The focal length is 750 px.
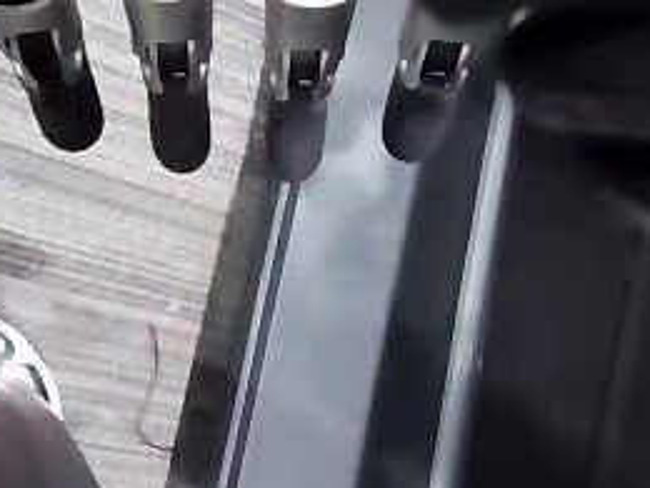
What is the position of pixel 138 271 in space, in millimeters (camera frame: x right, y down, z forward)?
(-159, 24, 638)

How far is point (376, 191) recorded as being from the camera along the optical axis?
59.6 cm

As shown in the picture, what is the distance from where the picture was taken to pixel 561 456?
670 mm

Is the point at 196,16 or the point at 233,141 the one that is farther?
the point at 233,141

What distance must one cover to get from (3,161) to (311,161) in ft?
1.571

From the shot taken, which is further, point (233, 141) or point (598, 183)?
point (233, 141)

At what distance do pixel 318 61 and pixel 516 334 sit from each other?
1.742 feet

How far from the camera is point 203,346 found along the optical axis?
662 mm

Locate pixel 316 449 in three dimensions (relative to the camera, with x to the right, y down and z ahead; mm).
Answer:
(-6, 153, 551)

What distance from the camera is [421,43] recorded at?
12.9 cm

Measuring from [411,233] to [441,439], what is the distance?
16.6 cm

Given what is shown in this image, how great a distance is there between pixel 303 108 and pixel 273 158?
0.026 meters

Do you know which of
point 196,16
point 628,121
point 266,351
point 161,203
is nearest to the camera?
point 628,121

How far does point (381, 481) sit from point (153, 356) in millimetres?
220

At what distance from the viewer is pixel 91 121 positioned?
162mm

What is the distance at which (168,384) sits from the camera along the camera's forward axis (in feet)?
2.108

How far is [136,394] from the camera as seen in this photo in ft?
2.057

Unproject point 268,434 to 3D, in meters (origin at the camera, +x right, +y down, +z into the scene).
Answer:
(-0.040, 0.138, 0.533)

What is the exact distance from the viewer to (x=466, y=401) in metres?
0.618

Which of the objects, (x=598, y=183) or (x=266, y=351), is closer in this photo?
(x=598, y=183)

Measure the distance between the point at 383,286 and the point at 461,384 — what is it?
0.106 meters

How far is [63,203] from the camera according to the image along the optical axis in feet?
2.006

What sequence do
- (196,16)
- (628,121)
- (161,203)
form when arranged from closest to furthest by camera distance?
(628,121) < (196,16) < (161,203)
